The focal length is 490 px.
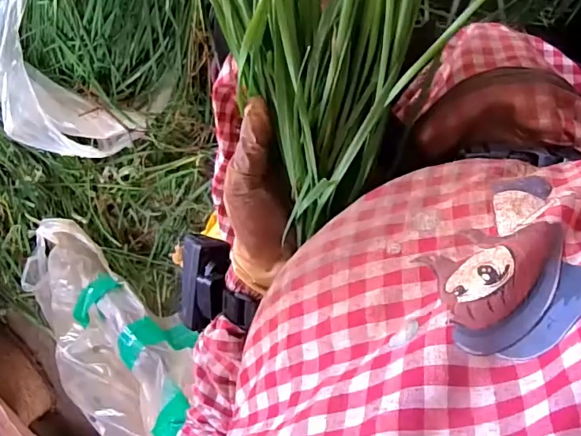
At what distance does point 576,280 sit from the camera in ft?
0.576

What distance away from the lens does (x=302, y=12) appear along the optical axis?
0.273m

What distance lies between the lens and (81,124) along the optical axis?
2.319 ft

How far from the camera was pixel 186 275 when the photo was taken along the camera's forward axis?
37.4 centimetres

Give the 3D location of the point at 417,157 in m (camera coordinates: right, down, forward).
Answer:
(0.082, -0.039, 0.305)

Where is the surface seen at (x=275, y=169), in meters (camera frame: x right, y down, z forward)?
(-0.010, -0.030, 0.312)

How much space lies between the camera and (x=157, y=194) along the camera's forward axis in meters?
0.834

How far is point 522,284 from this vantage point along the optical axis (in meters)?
0.176

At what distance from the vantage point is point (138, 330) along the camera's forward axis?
74.7 centimetres

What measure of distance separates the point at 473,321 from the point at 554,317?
0.107 feet

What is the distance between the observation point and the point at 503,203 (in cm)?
21.3

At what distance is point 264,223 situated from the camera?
31.6 cm

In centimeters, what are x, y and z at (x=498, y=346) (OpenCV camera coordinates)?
(7.2, 4.9, 16.3)
